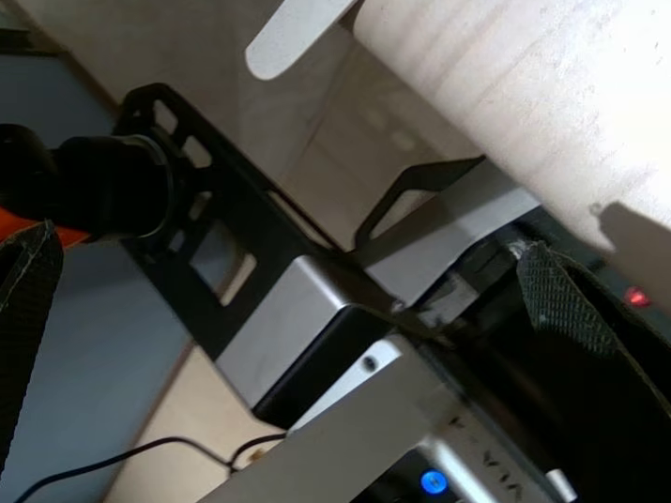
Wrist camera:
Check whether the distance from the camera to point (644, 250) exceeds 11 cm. Yes
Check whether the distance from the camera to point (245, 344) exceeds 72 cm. No
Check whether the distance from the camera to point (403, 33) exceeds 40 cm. No
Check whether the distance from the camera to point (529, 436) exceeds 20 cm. Yes
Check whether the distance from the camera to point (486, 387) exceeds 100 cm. No
